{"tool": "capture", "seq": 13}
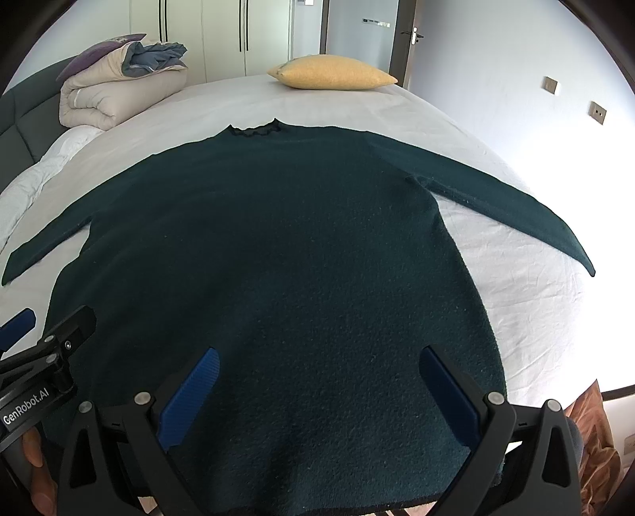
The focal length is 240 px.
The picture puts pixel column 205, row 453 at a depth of 118 mm.
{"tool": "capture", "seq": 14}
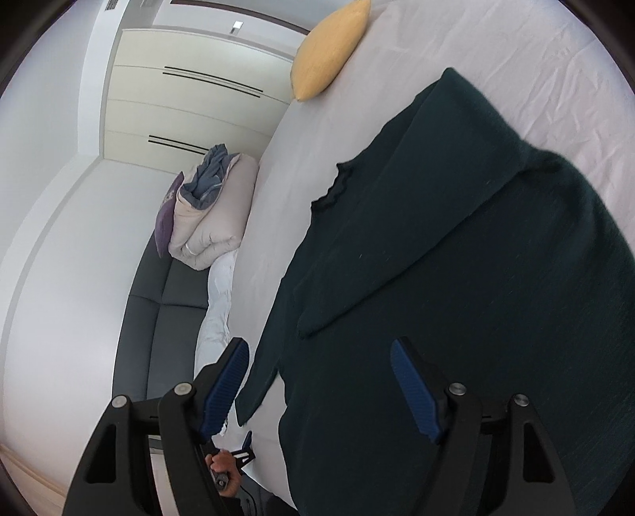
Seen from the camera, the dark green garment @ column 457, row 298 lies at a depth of 162 mm.
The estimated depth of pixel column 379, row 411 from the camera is 199 mm.
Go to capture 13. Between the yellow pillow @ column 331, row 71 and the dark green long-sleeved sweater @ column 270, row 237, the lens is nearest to the dark green long-sleeved sweater.
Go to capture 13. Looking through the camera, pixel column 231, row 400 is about 145 mm away.
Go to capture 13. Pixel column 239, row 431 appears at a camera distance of 132 mm.
